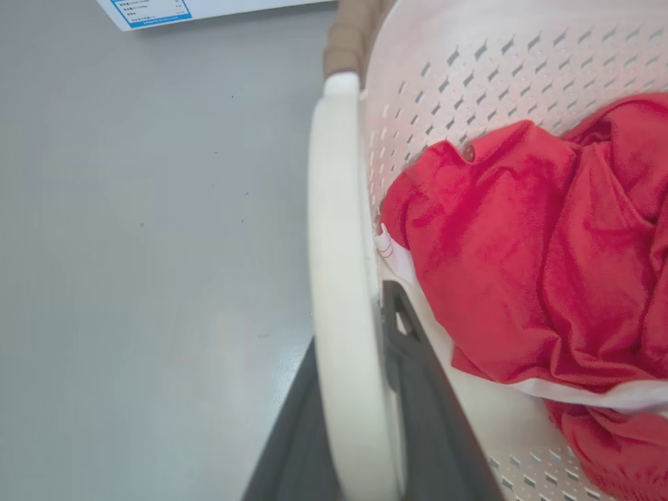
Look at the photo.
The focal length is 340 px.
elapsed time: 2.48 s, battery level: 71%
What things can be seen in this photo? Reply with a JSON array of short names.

["white perforated basket", "red cloth", "white and brown handle", "dark gripper fingers", "grey surface", "white item with blue label"]

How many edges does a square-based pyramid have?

Eight edges

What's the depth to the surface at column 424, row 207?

20.1 centimeters

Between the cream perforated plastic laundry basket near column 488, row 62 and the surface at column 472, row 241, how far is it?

9.4 centimeters

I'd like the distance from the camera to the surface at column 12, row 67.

26.4 centimeters

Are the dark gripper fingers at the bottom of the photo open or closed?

The gripper looks closed, or nearly so, with its dark fingers coming together near the basket's rim.

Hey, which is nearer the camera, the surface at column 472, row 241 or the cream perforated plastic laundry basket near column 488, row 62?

the cream perforated plastic laundry basket near column 488, row 62

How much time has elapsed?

The elapsed time is 2.48 s.

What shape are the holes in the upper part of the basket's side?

Small diamonds

